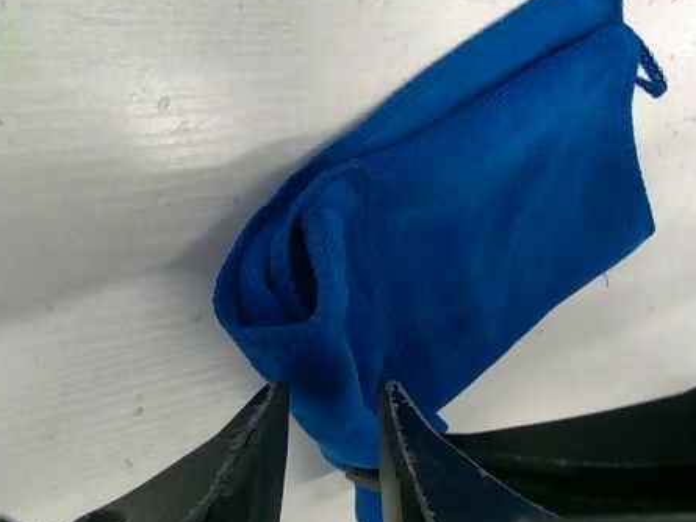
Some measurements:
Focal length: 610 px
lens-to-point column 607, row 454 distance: 15 centimeters
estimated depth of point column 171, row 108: 16 centimeters
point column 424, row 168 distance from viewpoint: 21 centimeters
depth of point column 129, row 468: 20 centimeters
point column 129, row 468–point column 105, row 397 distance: 3 centimeters
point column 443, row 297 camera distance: 25 centimeters
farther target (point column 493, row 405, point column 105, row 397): point column 493, row 405
